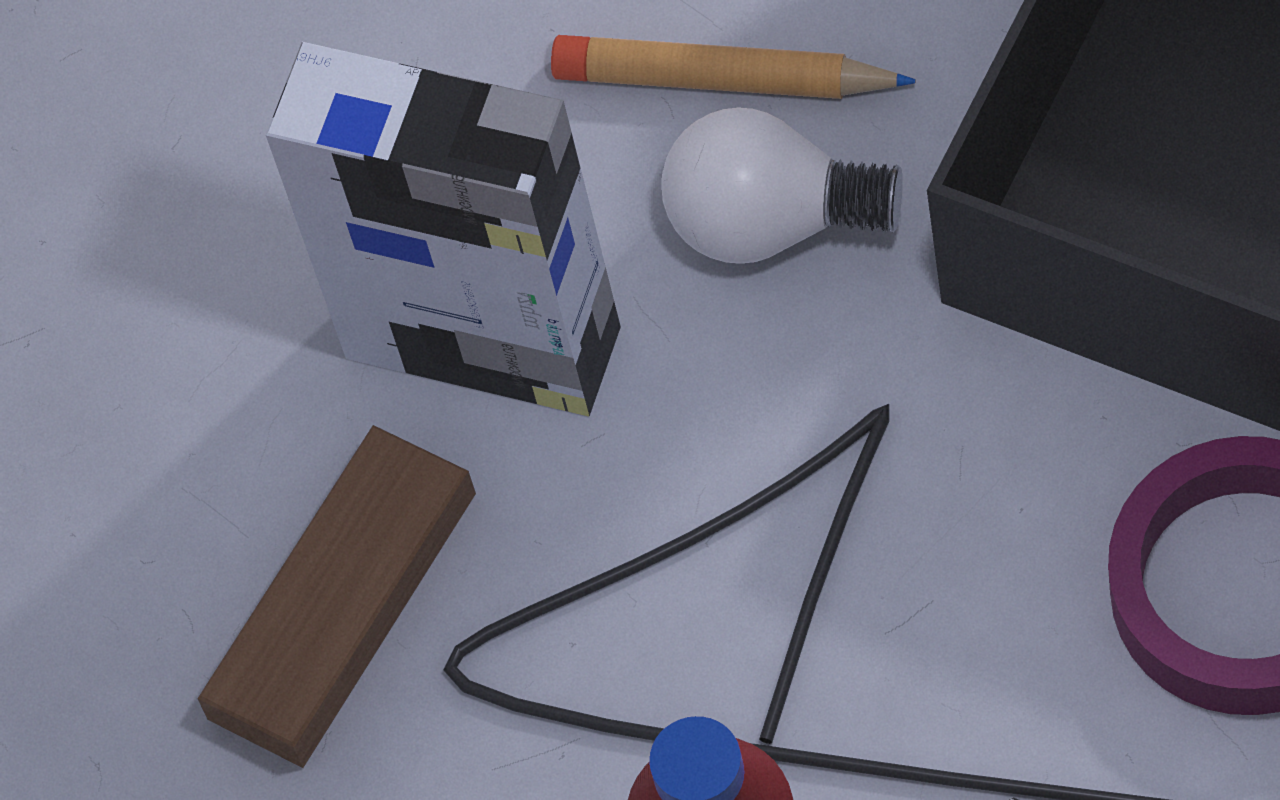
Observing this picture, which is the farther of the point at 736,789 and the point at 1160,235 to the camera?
the point at 1160,235

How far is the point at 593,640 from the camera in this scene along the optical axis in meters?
1.907

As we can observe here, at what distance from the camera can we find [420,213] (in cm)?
183.3

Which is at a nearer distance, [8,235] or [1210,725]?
[1210,725]

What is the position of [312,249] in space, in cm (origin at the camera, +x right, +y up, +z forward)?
(-11.8, 5.4, 188.9)

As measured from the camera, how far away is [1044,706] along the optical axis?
1.876 m

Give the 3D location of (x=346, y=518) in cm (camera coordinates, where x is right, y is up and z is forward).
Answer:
(-10.7, -4.3, 191.5)

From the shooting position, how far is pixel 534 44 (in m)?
2.021

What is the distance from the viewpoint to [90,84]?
203.6cm

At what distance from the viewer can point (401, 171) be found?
1.807 metres

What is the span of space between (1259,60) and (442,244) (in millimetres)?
338

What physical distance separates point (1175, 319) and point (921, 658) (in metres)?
0.153

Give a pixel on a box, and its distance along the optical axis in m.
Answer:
(447, 226), 1.836 m

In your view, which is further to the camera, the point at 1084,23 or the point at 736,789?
the point at 1084,23

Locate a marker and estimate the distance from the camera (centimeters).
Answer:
(716, 67), 198.9 centimeters

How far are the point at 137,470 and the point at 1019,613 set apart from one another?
1.102ft

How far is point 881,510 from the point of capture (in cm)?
191.7

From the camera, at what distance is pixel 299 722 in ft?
6.172

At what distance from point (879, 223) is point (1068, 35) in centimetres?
10.6
